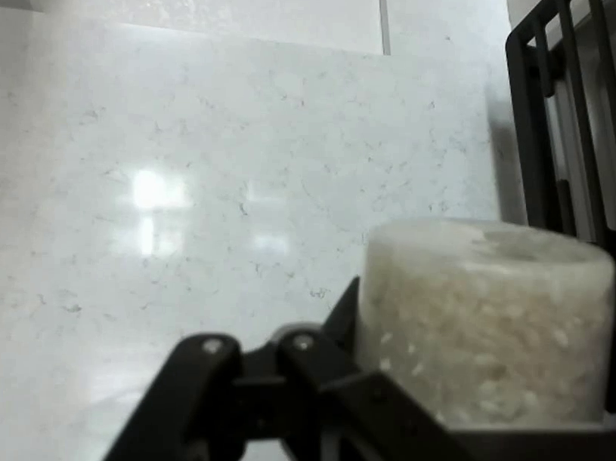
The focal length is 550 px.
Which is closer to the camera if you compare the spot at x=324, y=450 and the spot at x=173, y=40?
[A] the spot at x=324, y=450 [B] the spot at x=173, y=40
[A] the spot at x=324, y=450
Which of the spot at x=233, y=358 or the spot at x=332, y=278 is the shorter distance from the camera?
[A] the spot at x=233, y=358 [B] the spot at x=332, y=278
[A] the spot at x=233, y=358
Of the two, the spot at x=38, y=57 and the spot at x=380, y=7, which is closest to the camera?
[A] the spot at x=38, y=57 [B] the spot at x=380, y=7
[A] the spot at x=38, y=57
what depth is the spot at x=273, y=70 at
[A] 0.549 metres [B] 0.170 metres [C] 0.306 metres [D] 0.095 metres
[A] 0.549 metres
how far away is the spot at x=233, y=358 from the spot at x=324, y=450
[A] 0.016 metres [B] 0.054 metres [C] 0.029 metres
[C] 0.029 metres
